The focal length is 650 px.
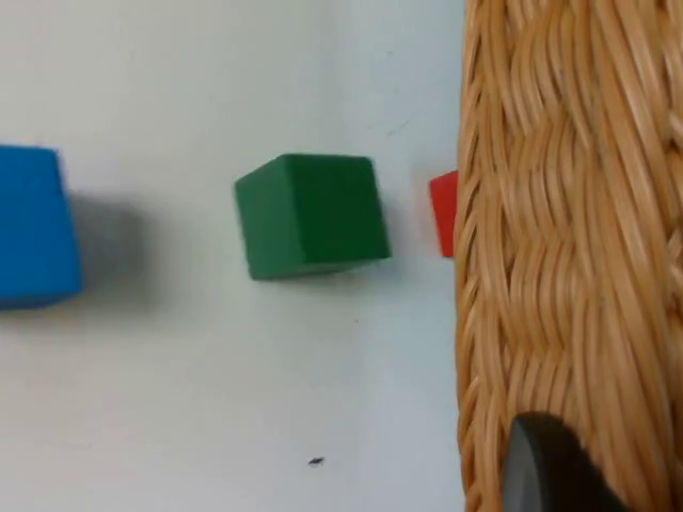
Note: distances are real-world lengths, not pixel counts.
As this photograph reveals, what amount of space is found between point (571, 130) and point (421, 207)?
0.300 m

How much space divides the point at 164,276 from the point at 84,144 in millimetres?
67

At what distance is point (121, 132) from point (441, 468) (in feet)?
0.809

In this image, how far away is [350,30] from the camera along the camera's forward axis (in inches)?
15.66

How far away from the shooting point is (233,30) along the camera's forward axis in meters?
0.347

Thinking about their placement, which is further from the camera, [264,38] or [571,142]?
[264,38]

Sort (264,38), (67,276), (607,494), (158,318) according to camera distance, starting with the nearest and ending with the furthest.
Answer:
1. (607,494)
2. (67,276)
3. (158,318)
4. (264,38)

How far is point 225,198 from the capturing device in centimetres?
32.6

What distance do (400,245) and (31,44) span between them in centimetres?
21.4

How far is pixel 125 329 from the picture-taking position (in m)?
0.285

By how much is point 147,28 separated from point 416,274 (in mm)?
197

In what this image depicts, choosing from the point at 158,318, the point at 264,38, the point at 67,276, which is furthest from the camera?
the point at 264,38

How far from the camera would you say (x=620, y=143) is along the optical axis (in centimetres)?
9.7

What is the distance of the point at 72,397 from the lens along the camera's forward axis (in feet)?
0.879

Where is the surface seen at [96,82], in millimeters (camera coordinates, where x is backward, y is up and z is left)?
(-299, 84, 112)

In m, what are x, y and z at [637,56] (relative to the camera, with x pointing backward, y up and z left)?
(-0.098, 0.031, -0.043)

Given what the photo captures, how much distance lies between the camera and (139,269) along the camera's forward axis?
0.962 feet

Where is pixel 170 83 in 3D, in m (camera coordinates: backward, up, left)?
(-0.320, 0.090, 0.085)

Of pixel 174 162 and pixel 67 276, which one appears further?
pixel 174 162

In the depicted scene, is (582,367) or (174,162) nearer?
(582,367)

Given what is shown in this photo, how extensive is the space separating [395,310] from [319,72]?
0.144m

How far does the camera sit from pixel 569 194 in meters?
0.105

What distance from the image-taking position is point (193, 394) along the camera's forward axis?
297 millimetres
